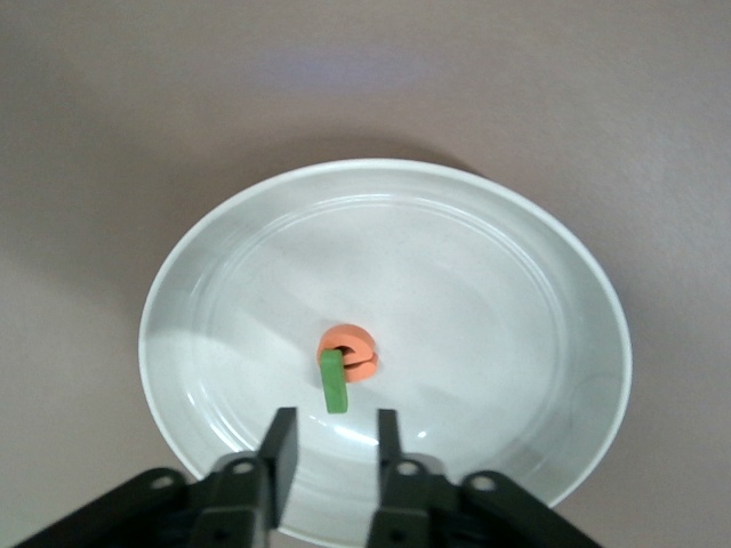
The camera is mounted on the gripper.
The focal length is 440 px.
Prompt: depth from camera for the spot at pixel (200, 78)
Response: 15.5 centimeters

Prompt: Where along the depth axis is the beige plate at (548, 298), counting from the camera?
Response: 17.2 centimeters

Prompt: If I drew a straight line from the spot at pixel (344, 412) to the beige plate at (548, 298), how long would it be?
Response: 10.0 centimeters

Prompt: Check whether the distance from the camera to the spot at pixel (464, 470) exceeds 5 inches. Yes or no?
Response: yes

